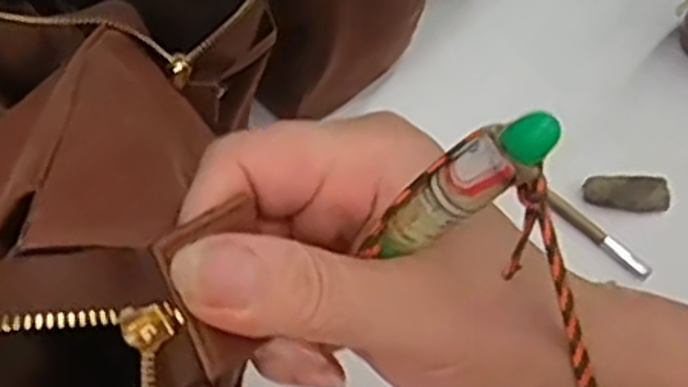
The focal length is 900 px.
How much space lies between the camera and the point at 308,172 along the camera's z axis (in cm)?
21.1

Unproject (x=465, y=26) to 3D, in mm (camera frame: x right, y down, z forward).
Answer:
(89, -122, 662)

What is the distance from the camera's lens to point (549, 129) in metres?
0.174

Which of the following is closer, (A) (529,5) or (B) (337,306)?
(B) (337,306)

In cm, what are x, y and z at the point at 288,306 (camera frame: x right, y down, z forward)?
(-1.2, 2.5, 19.8)

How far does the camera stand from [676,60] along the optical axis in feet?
2.200

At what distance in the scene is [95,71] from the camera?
0.333 meters

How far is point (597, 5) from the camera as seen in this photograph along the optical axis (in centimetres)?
68.9

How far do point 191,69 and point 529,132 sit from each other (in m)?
0.252

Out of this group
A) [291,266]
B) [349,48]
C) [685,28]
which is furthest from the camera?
[685,28]

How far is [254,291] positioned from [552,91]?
19.89 inches

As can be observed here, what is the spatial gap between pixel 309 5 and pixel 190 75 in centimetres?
11.6

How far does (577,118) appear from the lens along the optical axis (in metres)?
0.663

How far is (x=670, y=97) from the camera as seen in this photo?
2.221 feet

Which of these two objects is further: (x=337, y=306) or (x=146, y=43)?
(x=146, y=43)

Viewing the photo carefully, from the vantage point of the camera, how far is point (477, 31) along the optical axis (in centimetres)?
66.1

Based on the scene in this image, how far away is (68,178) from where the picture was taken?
268 millimetres

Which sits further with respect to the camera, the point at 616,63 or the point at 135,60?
the point at 616,63

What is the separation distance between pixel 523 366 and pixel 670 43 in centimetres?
51.1

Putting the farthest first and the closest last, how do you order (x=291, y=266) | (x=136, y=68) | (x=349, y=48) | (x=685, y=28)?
(x=685, y=28)
(x=349, y=48)
(x=136, y=68)
(x=291, y=266)

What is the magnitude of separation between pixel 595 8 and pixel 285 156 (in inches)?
21.09

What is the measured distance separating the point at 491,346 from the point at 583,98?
0.485 metres

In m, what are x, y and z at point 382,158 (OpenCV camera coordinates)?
(0.009, -0.008, 0.214)
